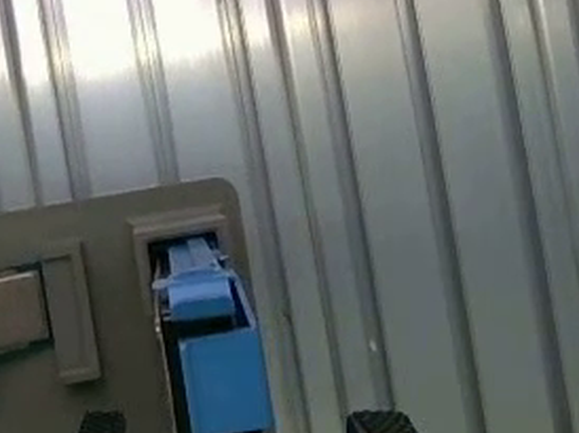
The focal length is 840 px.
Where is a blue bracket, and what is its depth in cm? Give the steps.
Pixel: (225, 383)
Edges: (178, 346), (256, 328)
Size in pixels = sqrt((256 - 178)^2 + (346 - 328)^2) = 80 px
True size: about 2.1 cm
Depth = focal length * true size / size in pixels = 840 * 2.1 / 80 = 22.1 cm
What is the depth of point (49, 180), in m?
0.377
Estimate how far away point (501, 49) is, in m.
0.390
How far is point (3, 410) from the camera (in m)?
0.363
